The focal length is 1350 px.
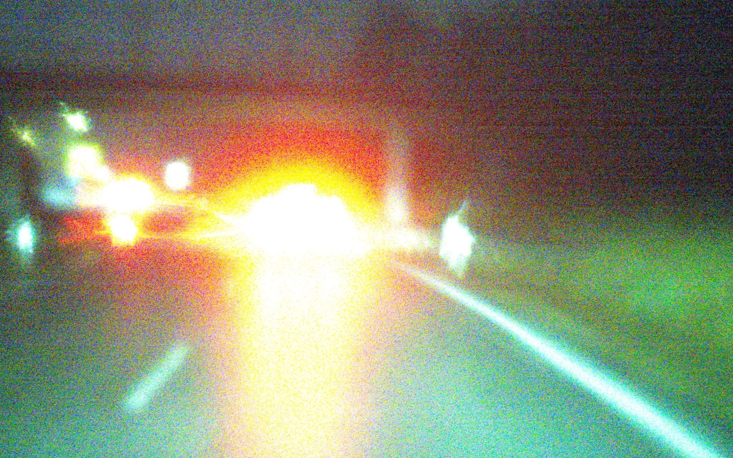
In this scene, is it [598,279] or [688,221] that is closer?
[598,279]

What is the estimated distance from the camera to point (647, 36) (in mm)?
32716

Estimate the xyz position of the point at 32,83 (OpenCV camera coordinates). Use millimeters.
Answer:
(-11329, -4896, 45852)

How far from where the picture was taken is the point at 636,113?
110 ft

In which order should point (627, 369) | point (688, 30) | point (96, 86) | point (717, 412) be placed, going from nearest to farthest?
1. point (717, 412)
2. point (627, 369)
3. point (688, 30)
4. point (96, 86)

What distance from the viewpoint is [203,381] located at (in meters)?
11.7

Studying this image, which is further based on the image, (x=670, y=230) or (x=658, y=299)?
(x=670, y=230)

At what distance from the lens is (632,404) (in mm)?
10500

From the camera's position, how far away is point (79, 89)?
46746 millimetres

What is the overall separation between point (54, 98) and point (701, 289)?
31.3 meters

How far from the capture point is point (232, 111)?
2035 inches

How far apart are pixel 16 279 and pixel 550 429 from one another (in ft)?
60.8

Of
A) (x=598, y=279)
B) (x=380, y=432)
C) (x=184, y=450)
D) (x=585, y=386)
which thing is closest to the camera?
(x=184, y=450)

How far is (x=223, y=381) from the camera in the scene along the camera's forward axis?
1159cm

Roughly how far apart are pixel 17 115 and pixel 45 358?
3638cm

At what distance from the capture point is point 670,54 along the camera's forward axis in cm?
3279

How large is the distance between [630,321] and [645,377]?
6228 mm

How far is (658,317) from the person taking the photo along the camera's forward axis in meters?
19.5

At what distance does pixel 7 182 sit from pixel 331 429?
40719 millimetres

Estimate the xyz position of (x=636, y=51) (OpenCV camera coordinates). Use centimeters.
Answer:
(698, -457, 3506)

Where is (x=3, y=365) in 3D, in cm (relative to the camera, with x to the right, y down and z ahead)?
(-343, 127, 1274)

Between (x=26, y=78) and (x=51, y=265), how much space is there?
17487 mm
